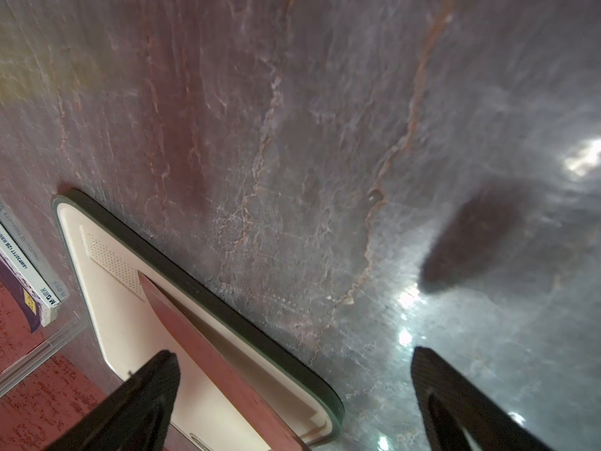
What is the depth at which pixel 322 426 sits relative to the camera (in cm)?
19.0

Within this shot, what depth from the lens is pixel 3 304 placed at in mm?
539

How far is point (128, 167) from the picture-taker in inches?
5.92

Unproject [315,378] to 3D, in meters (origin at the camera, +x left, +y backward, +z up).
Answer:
(-0.010, -0.172, -0.096)

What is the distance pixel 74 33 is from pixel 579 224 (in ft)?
0.692

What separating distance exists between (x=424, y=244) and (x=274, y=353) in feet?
0.405

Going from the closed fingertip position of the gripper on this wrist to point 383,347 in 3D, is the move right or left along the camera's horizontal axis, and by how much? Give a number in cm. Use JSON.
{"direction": "right", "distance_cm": 4.6}

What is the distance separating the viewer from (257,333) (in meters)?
0.175

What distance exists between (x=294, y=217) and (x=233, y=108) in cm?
5.0

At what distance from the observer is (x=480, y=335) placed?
10.6 cm

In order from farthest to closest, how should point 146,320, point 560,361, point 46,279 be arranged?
point 46,279 > point 146,320 > point 560,361

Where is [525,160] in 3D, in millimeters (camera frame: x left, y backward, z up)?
(-62, -72, 17)

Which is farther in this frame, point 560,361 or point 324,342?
point 324,342

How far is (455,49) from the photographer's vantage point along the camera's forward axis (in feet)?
0.215

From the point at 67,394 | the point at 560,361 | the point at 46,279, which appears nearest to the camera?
the point at 560,361

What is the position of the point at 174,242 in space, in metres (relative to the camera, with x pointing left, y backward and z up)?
(0.086, -0.169, -0.011)

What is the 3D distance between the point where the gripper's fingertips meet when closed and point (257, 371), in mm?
113

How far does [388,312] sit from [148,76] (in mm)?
150

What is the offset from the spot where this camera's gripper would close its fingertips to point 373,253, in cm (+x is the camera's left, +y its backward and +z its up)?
(-3.4, -1.2, 3.9)

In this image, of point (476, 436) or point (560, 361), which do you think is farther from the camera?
point (560, 361)

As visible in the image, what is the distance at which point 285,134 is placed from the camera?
0.097 m

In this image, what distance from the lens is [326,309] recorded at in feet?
0.453

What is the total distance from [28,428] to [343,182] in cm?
104.3

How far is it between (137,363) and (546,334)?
0.429 meters

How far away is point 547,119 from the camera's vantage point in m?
0.066

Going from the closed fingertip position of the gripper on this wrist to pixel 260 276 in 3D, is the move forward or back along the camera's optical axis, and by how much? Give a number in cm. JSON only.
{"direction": "forward", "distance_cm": 5.2}

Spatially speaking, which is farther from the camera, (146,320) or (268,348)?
(146,320)
